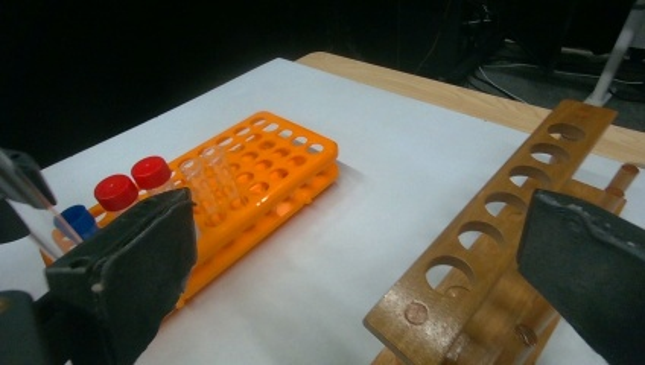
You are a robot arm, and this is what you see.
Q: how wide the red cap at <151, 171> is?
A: About 2.1 centimetres
